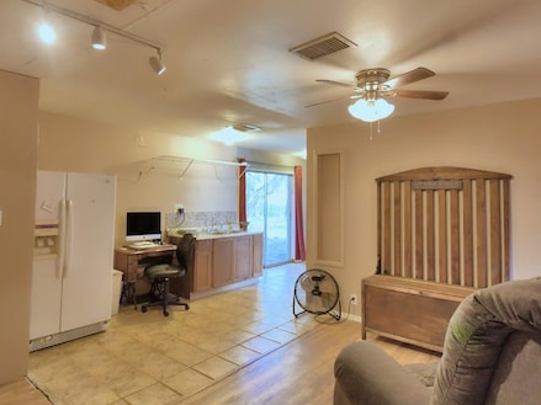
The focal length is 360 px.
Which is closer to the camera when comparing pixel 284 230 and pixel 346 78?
pixel 346 78

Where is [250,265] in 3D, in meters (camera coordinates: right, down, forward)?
(-0.33, 1.01, 5.85)

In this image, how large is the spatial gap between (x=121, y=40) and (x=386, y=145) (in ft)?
9.84

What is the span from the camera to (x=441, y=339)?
3272 mm

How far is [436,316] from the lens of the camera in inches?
131

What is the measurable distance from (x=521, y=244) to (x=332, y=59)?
2510 millimetres

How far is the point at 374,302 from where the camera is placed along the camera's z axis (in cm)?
368

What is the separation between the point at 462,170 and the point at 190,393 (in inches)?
124

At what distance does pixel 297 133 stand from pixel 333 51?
2883 millimetres

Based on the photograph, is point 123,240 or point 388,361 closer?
point 388,361

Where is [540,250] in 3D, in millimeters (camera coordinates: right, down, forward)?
(2373, 414, 3277)

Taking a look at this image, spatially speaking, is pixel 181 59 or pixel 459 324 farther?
pixel 181 59

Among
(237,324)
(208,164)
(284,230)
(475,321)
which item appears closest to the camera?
(475,321)

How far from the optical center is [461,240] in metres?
3.61

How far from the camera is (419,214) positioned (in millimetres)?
3829

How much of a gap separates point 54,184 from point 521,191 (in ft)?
14.4

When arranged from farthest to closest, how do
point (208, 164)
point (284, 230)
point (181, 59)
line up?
point (284, 230) > point (208, 164) > point (181, 59)

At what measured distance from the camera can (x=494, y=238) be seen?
343 centimetres

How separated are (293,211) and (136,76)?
18.2 ft

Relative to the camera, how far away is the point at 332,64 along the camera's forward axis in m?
2.43

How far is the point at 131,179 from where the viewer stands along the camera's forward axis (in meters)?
4.79

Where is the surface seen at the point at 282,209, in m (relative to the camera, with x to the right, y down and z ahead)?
(0.25, 0.14, 7.87)

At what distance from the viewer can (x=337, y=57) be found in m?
2.30
